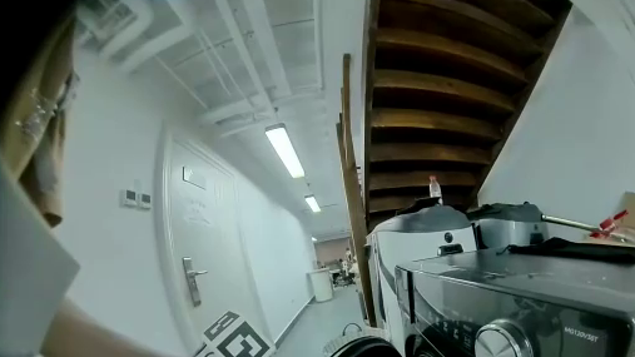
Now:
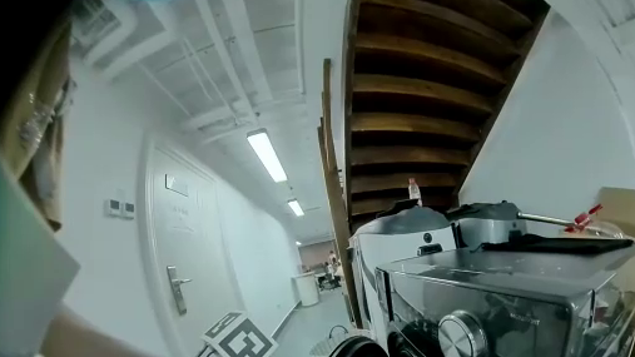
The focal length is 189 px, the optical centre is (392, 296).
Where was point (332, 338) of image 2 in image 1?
[345, 336]
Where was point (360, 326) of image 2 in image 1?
[373, 324]
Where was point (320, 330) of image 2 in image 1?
[334, 326]
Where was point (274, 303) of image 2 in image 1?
[289, 298]
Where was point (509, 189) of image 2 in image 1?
[529, 190]
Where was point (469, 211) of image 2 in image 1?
[490, 211]
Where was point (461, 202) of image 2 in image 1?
[480, 202]
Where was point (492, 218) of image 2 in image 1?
[514, 219]
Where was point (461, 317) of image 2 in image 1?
[505, 327]
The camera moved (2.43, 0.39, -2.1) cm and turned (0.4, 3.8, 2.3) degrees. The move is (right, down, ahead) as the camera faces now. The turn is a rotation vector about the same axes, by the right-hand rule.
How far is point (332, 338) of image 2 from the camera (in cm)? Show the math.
In image 1: (345, 336)
Lens distortion: small
With the camera's turn undone = (345, 336) rotated by (-0.4, -3.8, -2.3) degrees = (333, 340)
Shift in y = 340 - 338 = 2 px, too small to triangulate
Depth by eye ≈ 124.8 cm
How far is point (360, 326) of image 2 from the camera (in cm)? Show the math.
In image 1: (373, 324)
Lens distortion: small
With the camera's turn undone = (373, 324) rotated by (-0.4, -3.8, -2.3) degrees = (361, 327)
Shift in x = 361 - 360 = 1 px, too small to triangulate
Depth by eye ≈ 200.9 cm
